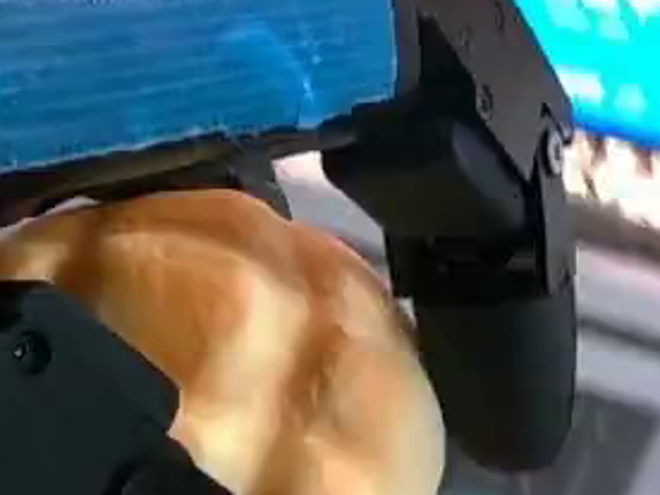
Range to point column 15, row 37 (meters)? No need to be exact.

0.07 meters or so.

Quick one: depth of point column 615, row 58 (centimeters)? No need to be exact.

Roughly 114 centimeters from the viewpoint.

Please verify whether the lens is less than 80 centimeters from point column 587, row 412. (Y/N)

N

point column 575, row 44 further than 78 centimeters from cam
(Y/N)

Y

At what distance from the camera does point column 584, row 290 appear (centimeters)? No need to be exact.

That's 102 centimeters.

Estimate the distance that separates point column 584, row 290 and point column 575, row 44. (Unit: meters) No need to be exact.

roughly 0.32 meters

